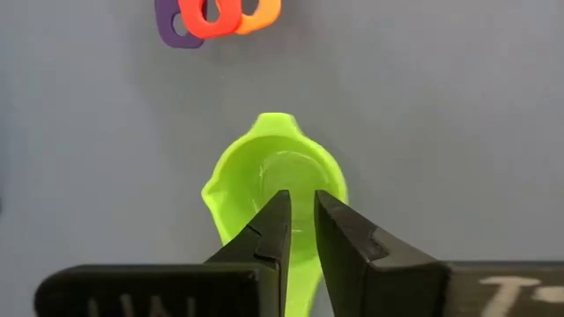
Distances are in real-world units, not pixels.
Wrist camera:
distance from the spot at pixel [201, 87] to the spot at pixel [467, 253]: 6.8 in.
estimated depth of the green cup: 5.9 in.
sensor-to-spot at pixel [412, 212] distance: 5.6 in.
